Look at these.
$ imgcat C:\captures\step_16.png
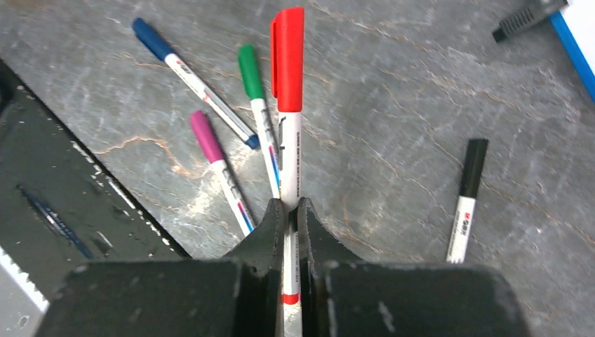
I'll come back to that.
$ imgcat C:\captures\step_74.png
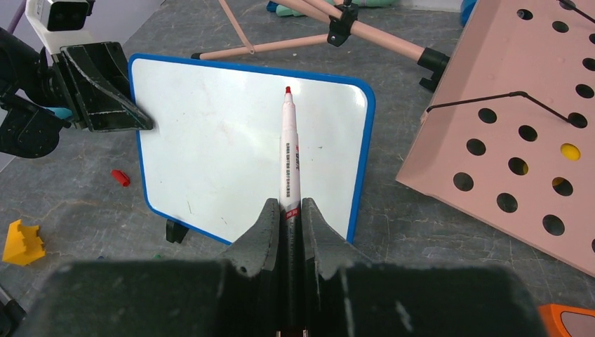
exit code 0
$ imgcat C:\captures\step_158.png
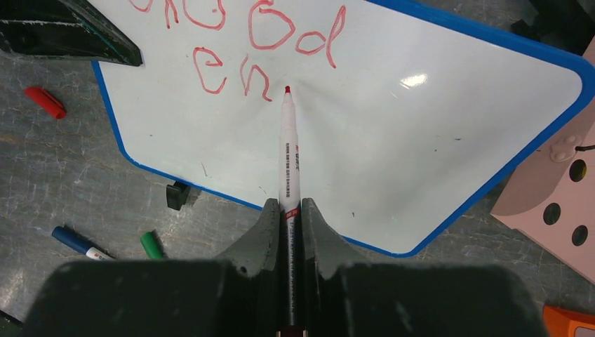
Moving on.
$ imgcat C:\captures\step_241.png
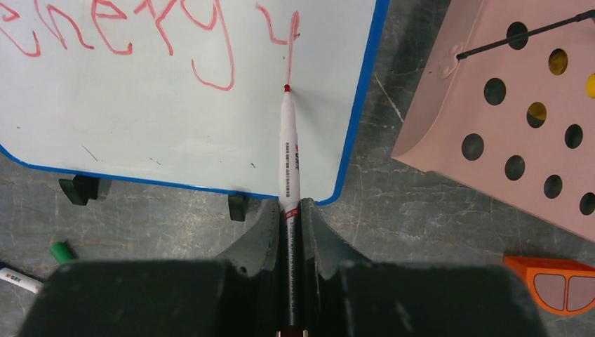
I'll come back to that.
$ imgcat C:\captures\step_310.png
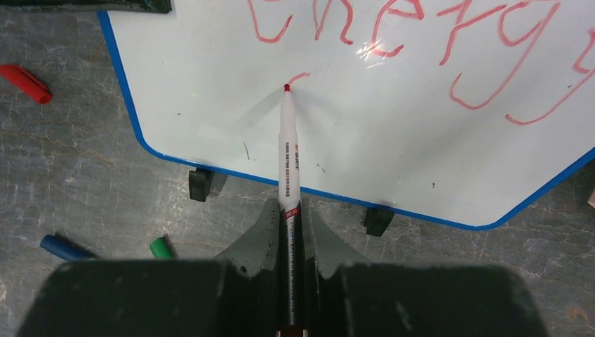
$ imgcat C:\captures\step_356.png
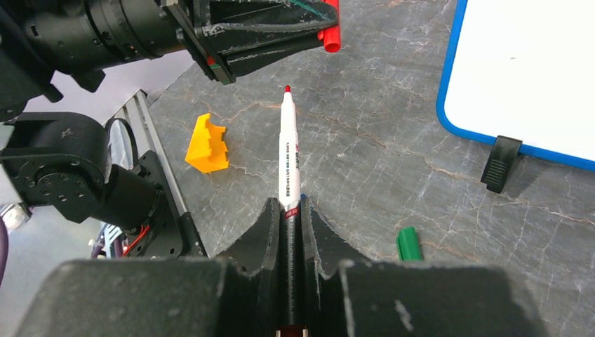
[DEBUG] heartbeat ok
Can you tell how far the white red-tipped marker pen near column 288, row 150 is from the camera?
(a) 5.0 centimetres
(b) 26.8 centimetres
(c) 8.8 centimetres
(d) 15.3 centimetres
d
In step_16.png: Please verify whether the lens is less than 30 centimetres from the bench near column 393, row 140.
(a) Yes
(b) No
a
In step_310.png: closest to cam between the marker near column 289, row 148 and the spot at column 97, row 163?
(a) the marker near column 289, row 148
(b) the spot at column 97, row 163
a
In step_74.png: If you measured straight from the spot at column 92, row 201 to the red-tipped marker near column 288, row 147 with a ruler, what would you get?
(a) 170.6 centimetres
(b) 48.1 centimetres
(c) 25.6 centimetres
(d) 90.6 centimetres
b
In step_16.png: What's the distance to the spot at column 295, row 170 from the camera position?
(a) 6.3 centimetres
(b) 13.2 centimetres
b
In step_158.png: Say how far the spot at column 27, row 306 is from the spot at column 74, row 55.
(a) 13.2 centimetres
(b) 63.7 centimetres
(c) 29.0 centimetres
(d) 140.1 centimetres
c
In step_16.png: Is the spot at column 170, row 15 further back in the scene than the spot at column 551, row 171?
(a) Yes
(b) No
a
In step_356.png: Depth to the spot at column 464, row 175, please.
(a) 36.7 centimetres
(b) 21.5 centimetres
b
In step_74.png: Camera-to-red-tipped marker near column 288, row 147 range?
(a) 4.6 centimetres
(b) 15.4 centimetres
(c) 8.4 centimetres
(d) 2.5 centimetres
b
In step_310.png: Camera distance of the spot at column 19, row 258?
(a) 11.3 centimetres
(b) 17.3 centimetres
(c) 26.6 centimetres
c
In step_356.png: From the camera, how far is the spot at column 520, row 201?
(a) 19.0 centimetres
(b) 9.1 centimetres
a
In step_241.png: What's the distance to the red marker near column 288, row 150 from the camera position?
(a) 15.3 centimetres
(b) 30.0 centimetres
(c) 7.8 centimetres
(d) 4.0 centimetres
a
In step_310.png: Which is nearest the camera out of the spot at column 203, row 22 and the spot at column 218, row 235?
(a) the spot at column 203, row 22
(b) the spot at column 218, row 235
a
